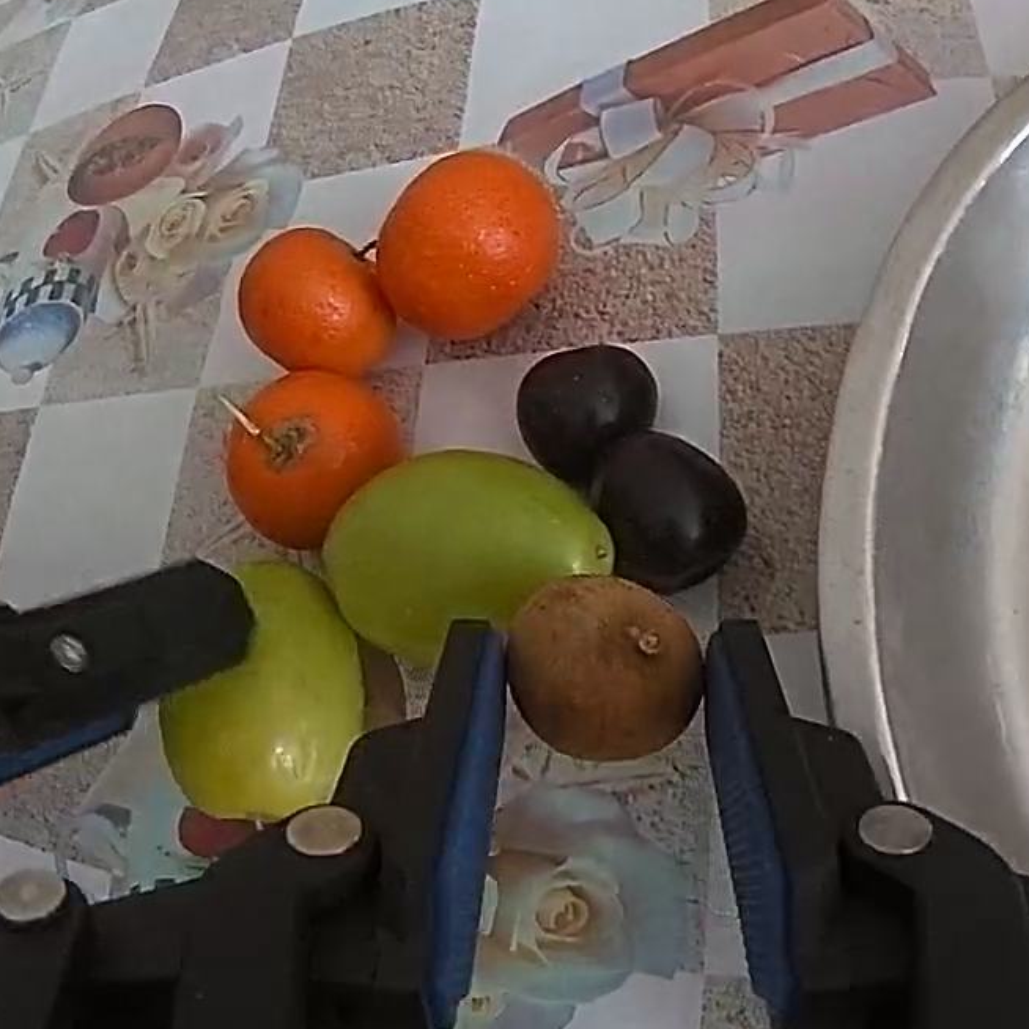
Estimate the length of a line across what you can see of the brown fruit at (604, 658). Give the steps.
Real span: about 2.4 cm
Edges: (601, 577), (608, 762)
Span in pixels = sqrt((608 - 601)^2 + (762 - 577)^2) = 185 px
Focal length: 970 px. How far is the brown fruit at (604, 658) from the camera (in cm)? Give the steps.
Depth = focal length * real span / span in pixels = 970 * 2.4 / 185 = 12.6 cm
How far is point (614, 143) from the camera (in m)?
0.221
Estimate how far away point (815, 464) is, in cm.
17.5
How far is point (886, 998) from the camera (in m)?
0.066
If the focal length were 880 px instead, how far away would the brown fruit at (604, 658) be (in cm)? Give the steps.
Depth = focal length * real span / span in pixels = 880 * 2.4 / 185 = 11.4 cm
